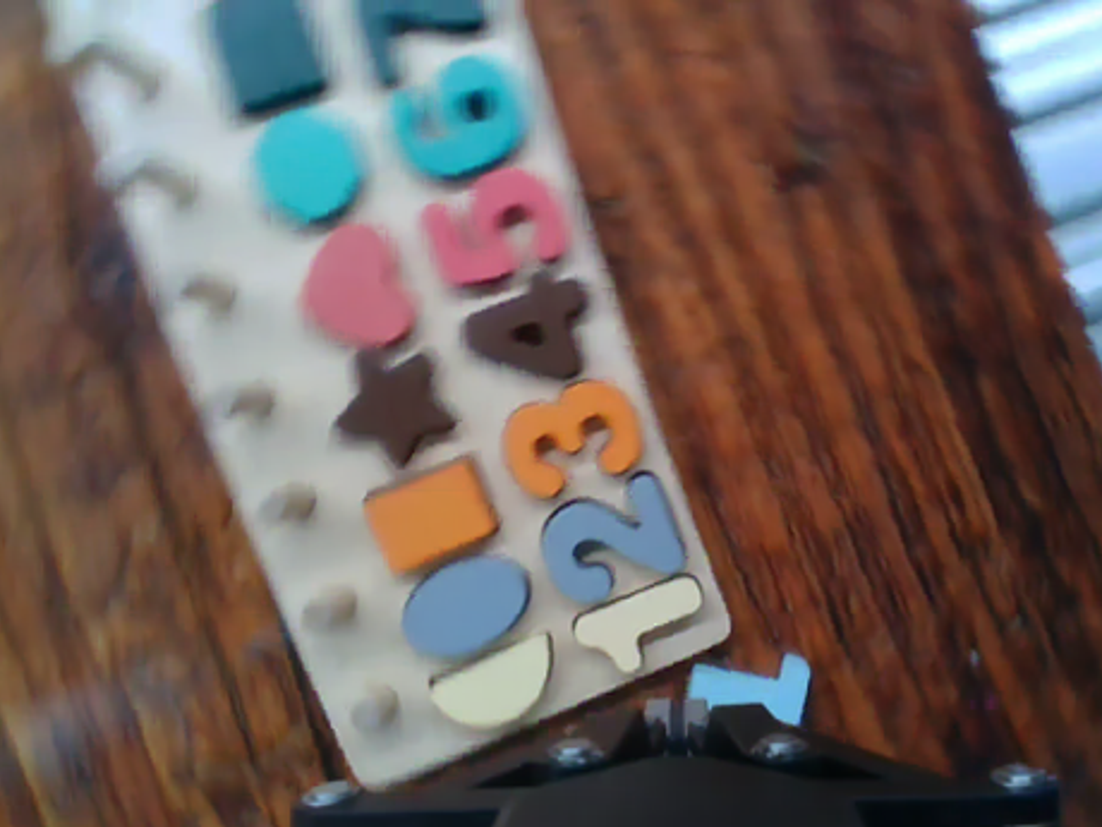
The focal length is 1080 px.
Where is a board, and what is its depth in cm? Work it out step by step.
Location: (216, 382)
Edge pixels: (196, 402), (599, 255)
Size in pixels = √((599 − 196)² + (402 − 255)²) = 429 px
Real size ≈ 13.8 cm
Distance from the camera = focal length × real size / size in pixels = 1080 × 13.8 / 429 = 34.7 cm
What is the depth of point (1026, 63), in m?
0.39
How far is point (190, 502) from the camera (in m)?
0.38
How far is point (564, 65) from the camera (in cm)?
38.3
